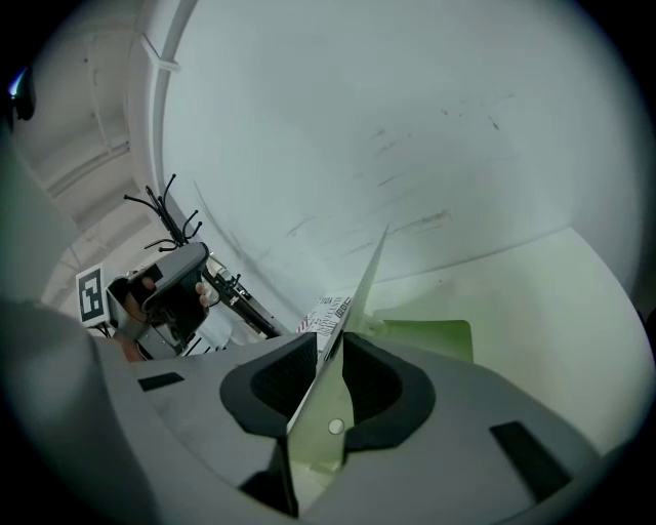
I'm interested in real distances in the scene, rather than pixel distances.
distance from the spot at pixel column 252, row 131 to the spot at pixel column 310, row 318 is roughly 609 mm
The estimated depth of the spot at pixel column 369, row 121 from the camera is 239 mm.
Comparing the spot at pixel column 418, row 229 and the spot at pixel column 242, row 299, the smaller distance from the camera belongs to the spot at pixel column 418, row 229.
